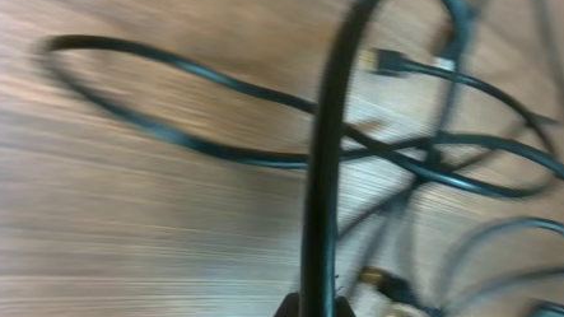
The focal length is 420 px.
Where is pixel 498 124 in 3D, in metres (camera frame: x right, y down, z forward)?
(0.189, -0.030, 0.346)

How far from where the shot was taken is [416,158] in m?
0.315

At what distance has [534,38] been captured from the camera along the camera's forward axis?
0.330m

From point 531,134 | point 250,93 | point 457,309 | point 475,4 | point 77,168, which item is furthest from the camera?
point 457,309

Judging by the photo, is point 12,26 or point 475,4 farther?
point 475,4

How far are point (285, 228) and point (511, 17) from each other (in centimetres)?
23.9

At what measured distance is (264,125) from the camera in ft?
0.808

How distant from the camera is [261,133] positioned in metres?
0.248

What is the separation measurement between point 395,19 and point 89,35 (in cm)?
17.6

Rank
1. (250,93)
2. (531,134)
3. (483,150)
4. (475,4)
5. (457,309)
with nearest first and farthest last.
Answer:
(250,93) → (475,4) → (483,150) → (531,134) → (457,309)

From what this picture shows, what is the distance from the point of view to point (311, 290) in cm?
7.3

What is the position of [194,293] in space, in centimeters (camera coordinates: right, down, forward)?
(-5.5, 8.5, 26.4)

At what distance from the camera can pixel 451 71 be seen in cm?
29.9

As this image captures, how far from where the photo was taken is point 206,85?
0.224m

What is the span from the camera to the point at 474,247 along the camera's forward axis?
39.7 cm

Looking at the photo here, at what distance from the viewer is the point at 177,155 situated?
0.753ft

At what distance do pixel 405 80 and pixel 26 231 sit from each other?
9.43 inches

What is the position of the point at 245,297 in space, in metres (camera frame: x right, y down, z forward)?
(-0.025, 0.095, 0.284)

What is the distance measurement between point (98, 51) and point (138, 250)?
0.108 metres

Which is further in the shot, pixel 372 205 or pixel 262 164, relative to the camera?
pixel 372 205

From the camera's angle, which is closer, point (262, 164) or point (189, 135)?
point (189, 135)

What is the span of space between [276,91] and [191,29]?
0.058 meters

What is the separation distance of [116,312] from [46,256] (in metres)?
0.054
